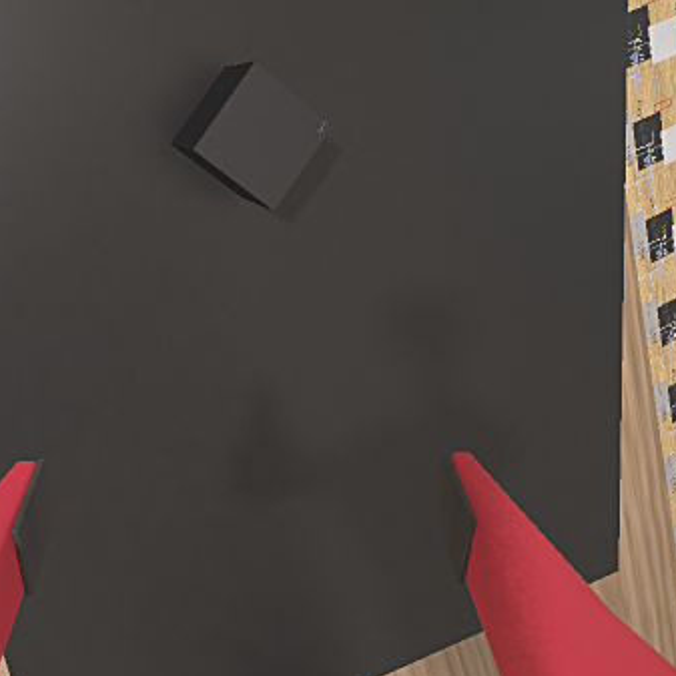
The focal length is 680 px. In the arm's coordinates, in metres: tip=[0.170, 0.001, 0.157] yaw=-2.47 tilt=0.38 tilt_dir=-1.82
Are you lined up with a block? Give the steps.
Block: at (251, 133)
Going straight down, the gripper lands at: (110, 261)
Gap right in the picture ~ 0.058 m
Gap up in the picture ~ 0.064 m
Picture right, in the arm's axes = (cos(yaw), sin(yaw)) = (cos(-2.47), sin(-2.47)) = (-0.783, -0.622)
Picture up, in the arm's axes = (-sin(yaw), cos(yaw)) = (0.622, -0.783)
Move = gap right * picture right + gap up * picture up = 0.058 * (-0.783, -0.622) + 0.064 * (0.622, -0.783) = (-0.006, -0.086) m
New position = tip + move = (0.170, 0.001) + (-0.006, -0.086) = (0.164, -0.085) m
Distance to move = sqrt((-0.006)**2 + (-0.086)**2) = 0.086 m
Lined up (within 0.02 m)? 0.086 >= 0.02, so no
